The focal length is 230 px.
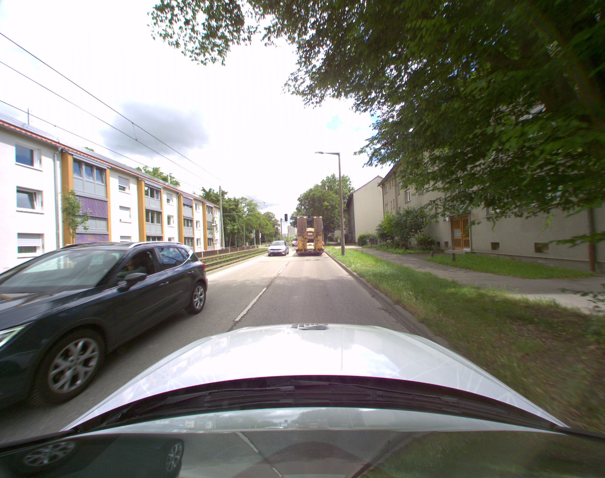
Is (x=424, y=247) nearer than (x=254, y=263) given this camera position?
No

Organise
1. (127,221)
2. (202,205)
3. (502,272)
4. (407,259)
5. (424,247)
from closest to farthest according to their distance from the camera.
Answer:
1. (502,272)
2. (407,259)
3. (424,247)
4. (127,221)
5. (202,205)

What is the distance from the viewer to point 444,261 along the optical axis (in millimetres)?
10462

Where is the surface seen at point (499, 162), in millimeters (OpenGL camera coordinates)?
(2803, 1081, -3293)

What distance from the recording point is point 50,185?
48.2 ft

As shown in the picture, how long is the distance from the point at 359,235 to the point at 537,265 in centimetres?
2785

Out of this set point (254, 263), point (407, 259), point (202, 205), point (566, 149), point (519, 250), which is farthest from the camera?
point (202, 205)

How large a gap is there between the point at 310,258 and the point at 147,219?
17635 mm

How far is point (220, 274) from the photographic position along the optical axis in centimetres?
1016

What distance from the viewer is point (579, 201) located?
6.84 feet

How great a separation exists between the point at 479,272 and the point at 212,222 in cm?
3171

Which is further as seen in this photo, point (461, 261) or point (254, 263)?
point (254, 263)

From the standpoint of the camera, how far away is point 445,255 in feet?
39.3

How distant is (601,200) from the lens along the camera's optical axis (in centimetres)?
196

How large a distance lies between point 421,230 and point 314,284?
15757 mm

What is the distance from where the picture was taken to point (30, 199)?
14.6m

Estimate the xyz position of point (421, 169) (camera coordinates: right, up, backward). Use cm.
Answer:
(217, 128, -427)

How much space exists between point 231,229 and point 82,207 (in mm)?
29684

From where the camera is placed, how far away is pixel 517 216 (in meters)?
3.54

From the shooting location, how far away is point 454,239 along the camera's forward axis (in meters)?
14.6

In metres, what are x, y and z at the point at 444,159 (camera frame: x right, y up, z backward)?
(2.21, 1.25, -3.64)

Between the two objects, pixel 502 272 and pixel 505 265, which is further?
pixel 505 265

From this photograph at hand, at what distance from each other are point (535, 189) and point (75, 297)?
18.7 feet
